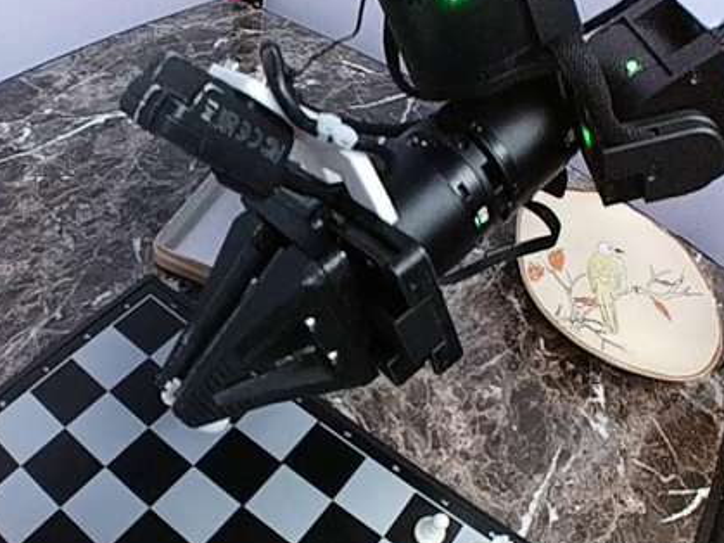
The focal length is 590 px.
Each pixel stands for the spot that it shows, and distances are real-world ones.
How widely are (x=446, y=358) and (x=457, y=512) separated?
0.117m

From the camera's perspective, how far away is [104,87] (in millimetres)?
515

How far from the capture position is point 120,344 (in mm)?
313

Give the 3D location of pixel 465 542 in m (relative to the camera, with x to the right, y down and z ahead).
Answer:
(0.056, 0.137, 0.280)

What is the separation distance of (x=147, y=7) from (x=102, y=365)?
0.527 meters

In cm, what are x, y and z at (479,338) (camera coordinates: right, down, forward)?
(8.1, 4.5, 39.9)

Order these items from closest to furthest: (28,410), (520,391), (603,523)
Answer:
(28,410) → (603,523) → (520,391)

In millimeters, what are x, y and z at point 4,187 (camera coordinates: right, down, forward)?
(-275, -68, 398)

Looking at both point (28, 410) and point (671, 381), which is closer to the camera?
point (28, 410)

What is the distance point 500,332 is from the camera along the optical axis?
407mm

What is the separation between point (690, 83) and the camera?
199 millimetres

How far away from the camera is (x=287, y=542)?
0.856 ft

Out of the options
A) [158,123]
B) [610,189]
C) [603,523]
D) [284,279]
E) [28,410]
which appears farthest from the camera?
[603,523]

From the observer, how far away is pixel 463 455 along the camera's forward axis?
0.334 m

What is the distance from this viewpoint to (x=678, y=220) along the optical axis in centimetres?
61.3

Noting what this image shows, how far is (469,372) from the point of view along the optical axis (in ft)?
1.237

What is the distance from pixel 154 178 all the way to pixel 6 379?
0.663ft

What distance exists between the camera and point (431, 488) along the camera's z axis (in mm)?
297

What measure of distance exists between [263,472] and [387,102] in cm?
41.4

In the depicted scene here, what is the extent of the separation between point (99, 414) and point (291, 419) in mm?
102

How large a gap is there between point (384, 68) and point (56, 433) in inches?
20.44

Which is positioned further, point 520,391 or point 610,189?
point 520,391

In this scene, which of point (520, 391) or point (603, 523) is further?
point (520, 391)
